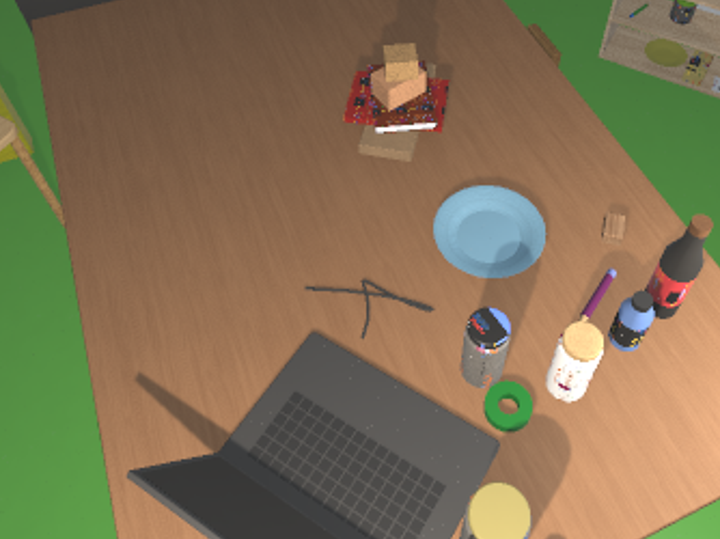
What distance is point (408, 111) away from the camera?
138.2 centimetres

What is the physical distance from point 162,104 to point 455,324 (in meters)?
0.761

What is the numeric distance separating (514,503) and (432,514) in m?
0.170

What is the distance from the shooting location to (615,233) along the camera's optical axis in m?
1.249

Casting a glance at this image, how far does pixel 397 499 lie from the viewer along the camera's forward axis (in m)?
1.059

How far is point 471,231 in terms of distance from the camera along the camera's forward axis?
1293 mm

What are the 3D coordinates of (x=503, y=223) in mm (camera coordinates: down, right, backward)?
(-83, 258, -1299)

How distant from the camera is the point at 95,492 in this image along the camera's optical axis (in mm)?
2035

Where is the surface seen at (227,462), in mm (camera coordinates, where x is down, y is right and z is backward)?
(265, -181, -1093)

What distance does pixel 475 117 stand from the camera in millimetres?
1443

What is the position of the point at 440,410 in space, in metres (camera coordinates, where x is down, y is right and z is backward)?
(0.207, 0.123, -1.120)

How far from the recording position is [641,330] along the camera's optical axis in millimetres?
1101

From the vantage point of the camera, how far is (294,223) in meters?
1.330

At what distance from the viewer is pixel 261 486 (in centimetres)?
107.5
